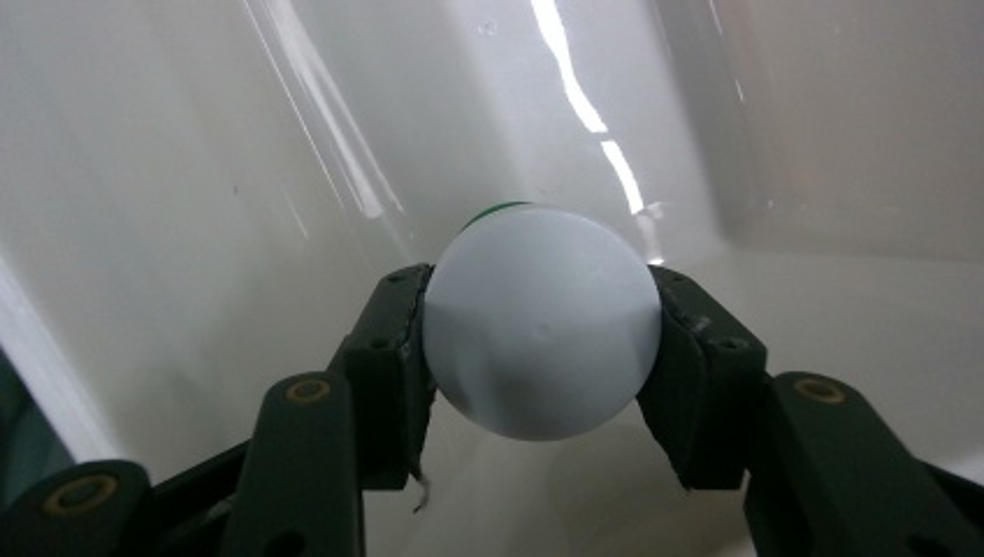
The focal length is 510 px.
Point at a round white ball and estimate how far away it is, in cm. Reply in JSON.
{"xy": [541, 298], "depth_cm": 8.1}
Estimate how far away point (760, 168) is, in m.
0.182
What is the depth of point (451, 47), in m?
0.175
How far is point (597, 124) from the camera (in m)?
0.180
